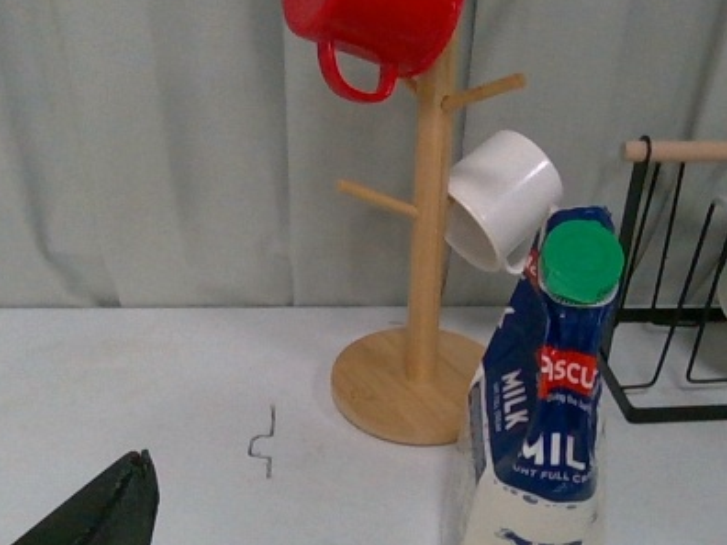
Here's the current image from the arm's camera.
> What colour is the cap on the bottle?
Green
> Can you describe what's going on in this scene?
A wooden stand holding a red mug and a white mug sits on a white surface, with a milk bottle in front of it to the right. A black wire rack with a wooden bar is at the right edge, and a pale curtain hangs behind everything. A dark gripper finger pokes in at the lower left, near a small squiggly line marked on the surface.
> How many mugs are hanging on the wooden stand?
Two
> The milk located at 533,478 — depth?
The camera is separated from the milk located at 533,478 by 28.2 cm.
